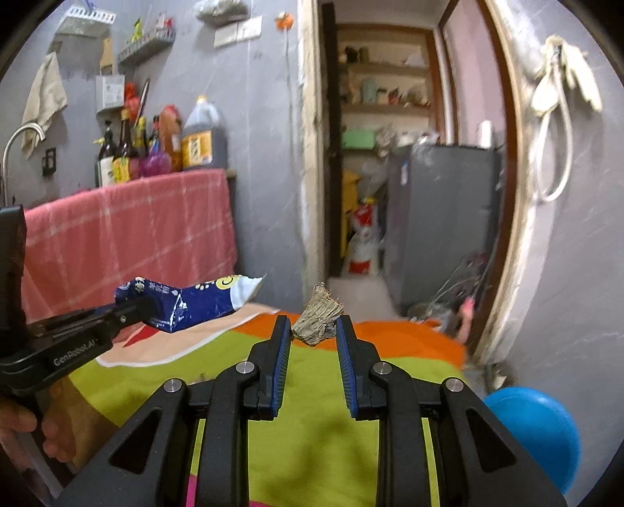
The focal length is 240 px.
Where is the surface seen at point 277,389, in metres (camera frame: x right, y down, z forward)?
(-0.011, 0.043, 0.071)

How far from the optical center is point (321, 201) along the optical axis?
2.331 feet

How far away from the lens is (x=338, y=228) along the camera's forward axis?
60.90 inches

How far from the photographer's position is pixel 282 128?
60.8 cm

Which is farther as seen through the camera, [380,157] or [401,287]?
[380,157]

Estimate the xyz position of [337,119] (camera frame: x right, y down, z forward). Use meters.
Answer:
(0.175, -0.900, 1.339)

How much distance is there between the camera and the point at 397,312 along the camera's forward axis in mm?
1159

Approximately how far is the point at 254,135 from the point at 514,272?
96.6 centimetres

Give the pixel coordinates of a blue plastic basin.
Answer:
(542,433)

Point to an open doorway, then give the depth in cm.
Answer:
[390, 156], 125.0 cm

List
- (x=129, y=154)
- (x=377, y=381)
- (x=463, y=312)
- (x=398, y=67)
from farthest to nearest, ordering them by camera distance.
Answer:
(x=398, y=67) → (x=463, y=312) → (x=129, y=154) → (x=377, y=381)

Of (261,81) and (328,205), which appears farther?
(328,205)

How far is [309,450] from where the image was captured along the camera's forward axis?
16.9cm

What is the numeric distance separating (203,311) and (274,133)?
0.59 metres

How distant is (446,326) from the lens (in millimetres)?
884

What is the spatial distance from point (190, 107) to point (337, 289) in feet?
4.14

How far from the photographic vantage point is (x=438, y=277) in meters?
1.03

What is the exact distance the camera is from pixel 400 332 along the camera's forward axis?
1.077ft

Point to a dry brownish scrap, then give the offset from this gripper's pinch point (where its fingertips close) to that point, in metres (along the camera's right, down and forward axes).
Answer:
(317, 321), offset (0.003, -0.005, -0.007)

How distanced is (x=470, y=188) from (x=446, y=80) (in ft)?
3.85
